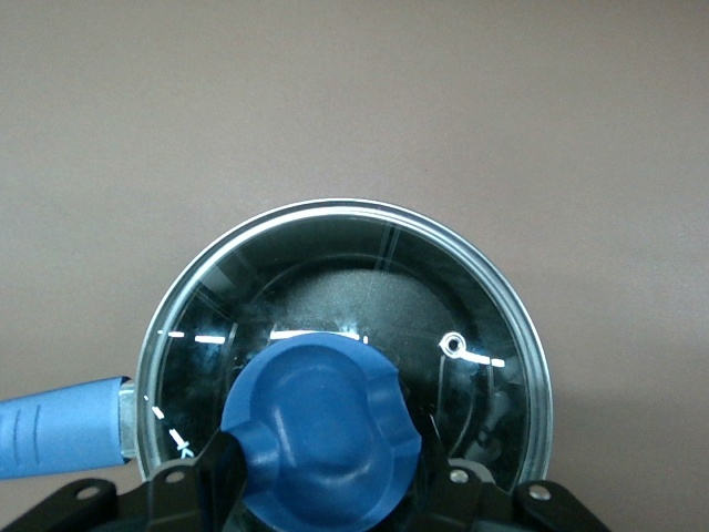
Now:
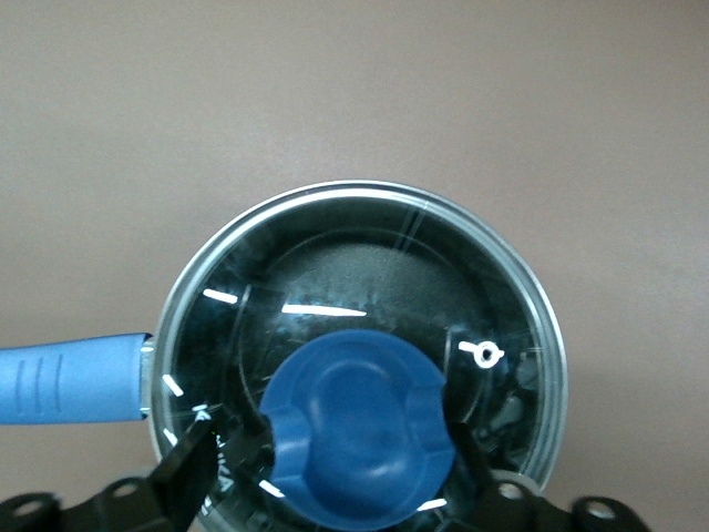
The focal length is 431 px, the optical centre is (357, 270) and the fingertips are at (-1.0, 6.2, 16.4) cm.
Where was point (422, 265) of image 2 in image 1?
[401, 284]
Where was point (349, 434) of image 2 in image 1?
[314, 441]
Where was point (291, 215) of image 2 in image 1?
[261, 242]
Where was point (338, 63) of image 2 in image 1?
[294, 107]
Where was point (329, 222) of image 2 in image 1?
[305, 249]
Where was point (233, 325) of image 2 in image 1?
[221, 362]
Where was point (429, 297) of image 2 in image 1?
[409, 314]
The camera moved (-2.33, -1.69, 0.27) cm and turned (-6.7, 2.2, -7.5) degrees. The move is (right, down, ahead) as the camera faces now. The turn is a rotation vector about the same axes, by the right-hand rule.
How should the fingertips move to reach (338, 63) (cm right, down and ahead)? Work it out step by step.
In image 1: (294, 107)
Lens distortion: small
Without the rotation = (294, 107) rotated by (6.7, -2.2, 7.5) degrees = (300, 37)
Parallax in x = 300 − 338 = -38 px
Pixels from centre = 300 − 357 = -57 px
Depth = (focal length × move right − pixels from centre × move ahead) / parallax = (431 × (-2.33) − (-57) × 0.27) / (-38) = (-1004.23 − (-15.39)) / (-38) = -988.84 / (-38) = 26.0 cm
Right of the camera = (x − centre x) × depth / focal length = (338 − 357) × 26.0 / 431 = -1.1 cm
Down from the camera = (y − centre y) × depth / focal length = (63 − 270) × 26.0 / 431 = -12.5 cm
Offset = (right, down, depth) − fingertips = (-1.1, -12.5, 26.0) − (-1.0, 6.2, 16.4) = (-0.1, -18.7, 9.6) cm
Between the fingers? no
